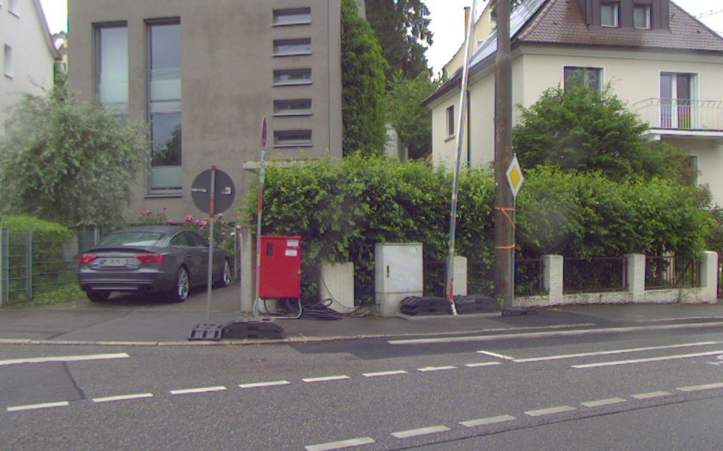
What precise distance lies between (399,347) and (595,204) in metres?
7.63

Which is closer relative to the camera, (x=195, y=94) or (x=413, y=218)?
(x=413, y=218)

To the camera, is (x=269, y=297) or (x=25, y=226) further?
(x=25, y=226)

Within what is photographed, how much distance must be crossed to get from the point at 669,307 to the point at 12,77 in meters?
26.7

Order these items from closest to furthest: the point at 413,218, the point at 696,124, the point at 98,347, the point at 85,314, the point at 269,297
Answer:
the point at 98,347
the point at 85,314
the point at 269,297
the point at 413,218
the point at 696,124

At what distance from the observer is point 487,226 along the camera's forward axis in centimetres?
1295

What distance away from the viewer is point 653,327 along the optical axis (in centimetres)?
1083

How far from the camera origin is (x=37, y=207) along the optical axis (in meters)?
14.8

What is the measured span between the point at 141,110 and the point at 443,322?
41.1ft

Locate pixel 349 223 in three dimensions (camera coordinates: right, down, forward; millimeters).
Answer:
(-218, -21, 11528)

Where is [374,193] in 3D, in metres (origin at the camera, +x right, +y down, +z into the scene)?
(0.23, -0.53, 11.50)

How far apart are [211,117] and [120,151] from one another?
3.97 meters

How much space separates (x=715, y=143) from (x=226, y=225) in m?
19.2

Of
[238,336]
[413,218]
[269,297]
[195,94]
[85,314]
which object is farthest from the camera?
[195,94]

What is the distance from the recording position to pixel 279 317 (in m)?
10.5

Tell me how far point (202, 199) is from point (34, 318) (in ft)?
10.5

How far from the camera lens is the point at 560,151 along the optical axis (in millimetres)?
18375

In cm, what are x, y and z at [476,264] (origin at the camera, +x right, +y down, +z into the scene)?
(231, 77, 1348)

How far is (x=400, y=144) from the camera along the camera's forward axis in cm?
4422

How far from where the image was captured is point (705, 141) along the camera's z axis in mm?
25573

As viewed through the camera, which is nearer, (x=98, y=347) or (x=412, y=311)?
(x=98, y=347)

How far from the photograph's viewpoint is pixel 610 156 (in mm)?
18447

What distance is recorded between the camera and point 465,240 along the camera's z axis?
12.7 metres
